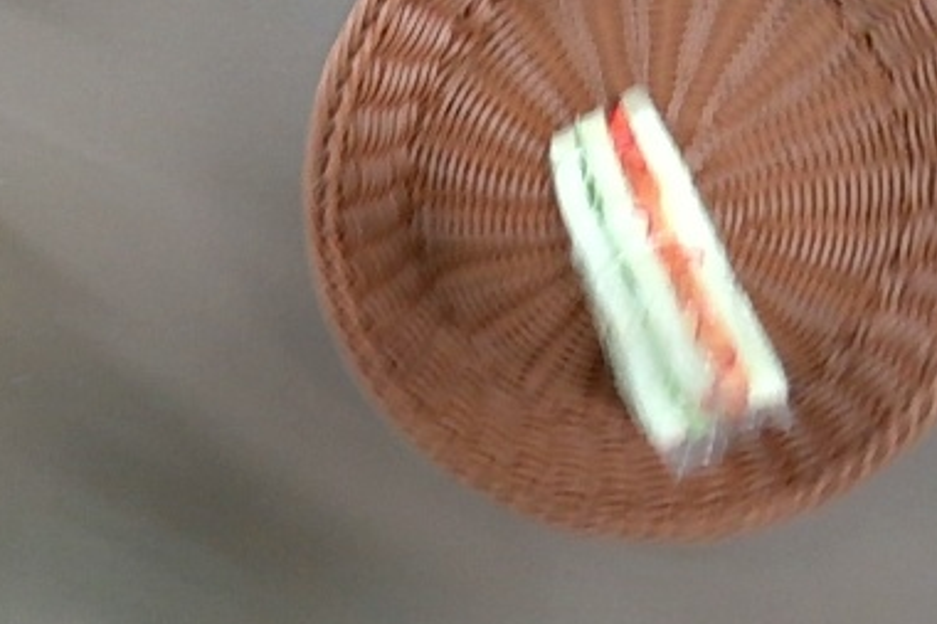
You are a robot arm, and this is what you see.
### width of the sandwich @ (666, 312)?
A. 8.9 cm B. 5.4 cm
B

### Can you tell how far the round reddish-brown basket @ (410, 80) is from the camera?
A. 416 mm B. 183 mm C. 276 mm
A

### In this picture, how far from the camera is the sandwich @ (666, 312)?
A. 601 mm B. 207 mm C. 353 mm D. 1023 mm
C

